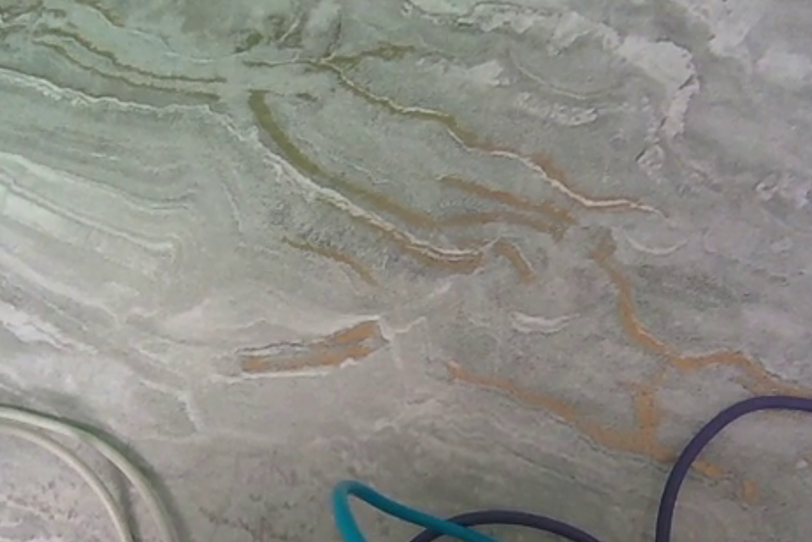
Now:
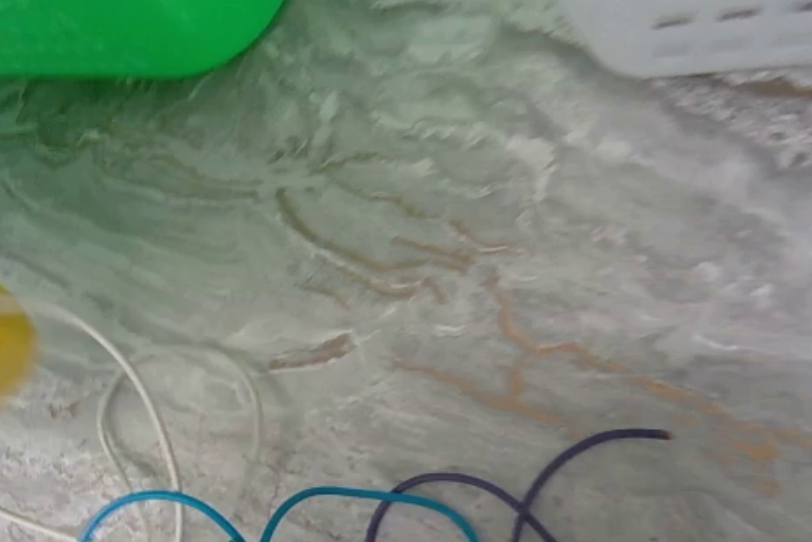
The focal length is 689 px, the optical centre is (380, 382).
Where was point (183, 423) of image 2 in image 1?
[96, 452]
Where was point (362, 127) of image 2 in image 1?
[389, 7]
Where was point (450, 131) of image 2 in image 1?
[530, 22]
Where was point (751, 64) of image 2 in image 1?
out of view
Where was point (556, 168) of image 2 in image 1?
[697, 87]
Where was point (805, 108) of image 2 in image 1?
out of view
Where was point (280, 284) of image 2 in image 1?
[258, 238]
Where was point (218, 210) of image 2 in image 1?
[153, 118]
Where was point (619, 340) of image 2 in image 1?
[807, 350]
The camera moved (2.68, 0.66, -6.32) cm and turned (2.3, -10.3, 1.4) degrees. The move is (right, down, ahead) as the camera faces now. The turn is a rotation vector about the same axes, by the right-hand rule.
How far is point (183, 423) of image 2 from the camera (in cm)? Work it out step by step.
Match in image 1: (96, 452)
Lens distortion: small
Corrected for the turn = (96, 452) rotated by (-2.3, 10.3, -1.4) degrees = (233, 481)
Shift in y = 481 - 423 = 58 px
Pixels from centre = 481 - 382 = 99 px
Depth = (focal length · move down - pixels from centre · move ahead) / shift = (689 · 0.66 - 99 · (-6.32)) / 58 = (454.74 - (-625.68)) / 58 = 1080.42 / 58 = 18.6 cm
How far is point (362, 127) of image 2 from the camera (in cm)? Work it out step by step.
Match in image 1: (389, 7)
Lens distortion: small
Corrected for the turn = (389, 7) rotated by (-2.3, 10.3, -1.4) degrees = (504, 34)
Shift in x = 504 - 362 = 142 px
Pixels from centre = 504 - 380 = 124 px
Depth = (focal length · move right - pixels from centre · move ahead) / shift = (689 · 2.68 - 124 · (-6.32)) / 142 = (1846.52 - (-783.68)) / 142 = 2630.2 / 142 = 18.5 cm
